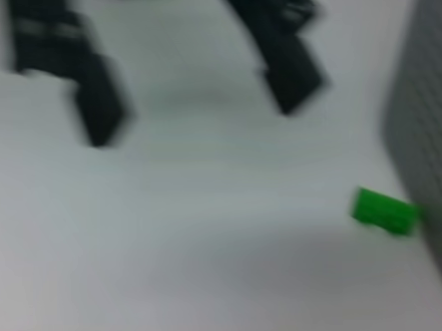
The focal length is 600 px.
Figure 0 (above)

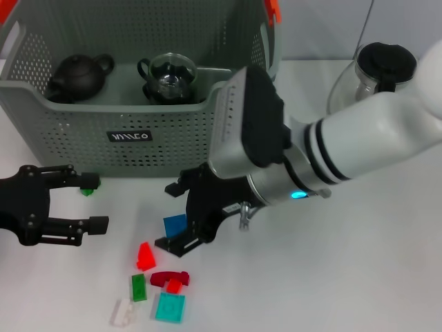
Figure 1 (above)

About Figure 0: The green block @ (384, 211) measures 1.7 cm across.
